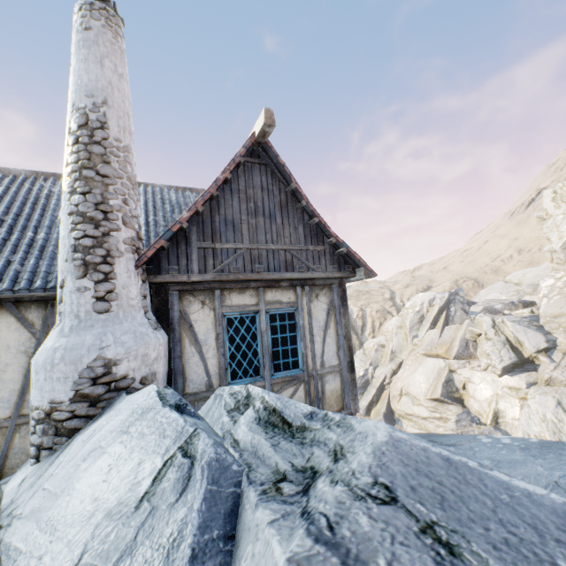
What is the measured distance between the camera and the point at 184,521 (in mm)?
1658

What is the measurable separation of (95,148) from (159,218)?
2.45 m

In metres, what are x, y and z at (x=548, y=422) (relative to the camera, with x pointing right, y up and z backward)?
(16.07, -8.42, -17.11)

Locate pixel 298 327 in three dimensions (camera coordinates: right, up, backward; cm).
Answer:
(32, -93, -592)

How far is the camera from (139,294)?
4.31m

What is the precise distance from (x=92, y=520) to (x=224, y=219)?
4.44m

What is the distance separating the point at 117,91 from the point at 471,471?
638 cm

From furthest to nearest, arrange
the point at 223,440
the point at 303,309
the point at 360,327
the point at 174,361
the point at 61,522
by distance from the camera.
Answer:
the point at 360,327 > the point at 303,309 > the point at 174,361 > the point at 223,440 > the point at 61,522

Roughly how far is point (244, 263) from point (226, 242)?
516 mm

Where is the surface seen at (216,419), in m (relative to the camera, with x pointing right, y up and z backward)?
(-0.81, -1.65, -3.42)

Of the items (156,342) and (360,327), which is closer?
(156,342)

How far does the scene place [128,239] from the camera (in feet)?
14.1

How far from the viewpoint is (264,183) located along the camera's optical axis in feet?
19.2

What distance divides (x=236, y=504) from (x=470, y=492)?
1375 mm

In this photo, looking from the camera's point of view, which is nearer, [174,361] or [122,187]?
[122,187]

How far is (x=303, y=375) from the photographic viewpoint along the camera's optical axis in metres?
5.80

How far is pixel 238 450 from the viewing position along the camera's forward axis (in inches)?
91.6

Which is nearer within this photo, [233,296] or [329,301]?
[233,296]

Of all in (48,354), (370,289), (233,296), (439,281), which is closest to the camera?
(48,354)

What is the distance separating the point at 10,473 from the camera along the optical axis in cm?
425

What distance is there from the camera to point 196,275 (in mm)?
4965

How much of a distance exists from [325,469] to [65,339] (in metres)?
3.67

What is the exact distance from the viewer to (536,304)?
25344 millimetres
